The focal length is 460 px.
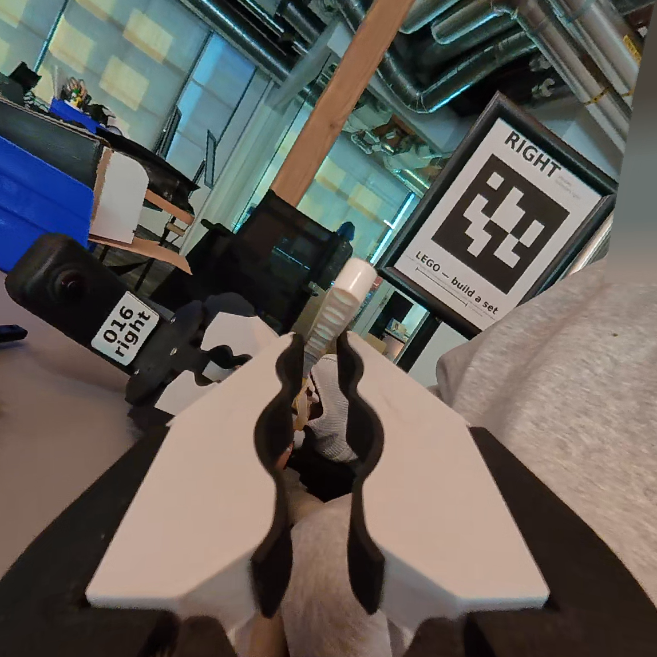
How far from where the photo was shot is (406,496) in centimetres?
7.7

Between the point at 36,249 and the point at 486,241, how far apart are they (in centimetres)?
64.3

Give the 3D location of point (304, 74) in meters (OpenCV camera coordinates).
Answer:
(-0.251, -2.468, 4.926)

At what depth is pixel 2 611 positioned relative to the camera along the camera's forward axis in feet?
0.19

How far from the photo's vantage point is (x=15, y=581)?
0.06 metres

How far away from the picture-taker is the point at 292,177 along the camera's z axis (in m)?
2.84

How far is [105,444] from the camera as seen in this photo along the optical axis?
25.5 centimetres

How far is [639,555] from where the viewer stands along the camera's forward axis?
170 mm

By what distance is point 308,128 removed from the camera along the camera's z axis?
9.228 ft

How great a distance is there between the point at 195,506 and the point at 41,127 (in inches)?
18.35

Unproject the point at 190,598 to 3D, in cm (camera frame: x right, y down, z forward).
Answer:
(-1.9, 3.8, 6.0)

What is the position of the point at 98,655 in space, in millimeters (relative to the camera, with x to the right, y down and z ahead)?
(-29, 41, 53)

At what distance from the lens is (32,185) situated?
15.45 inches

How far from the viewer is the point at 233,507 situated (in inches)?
2.92
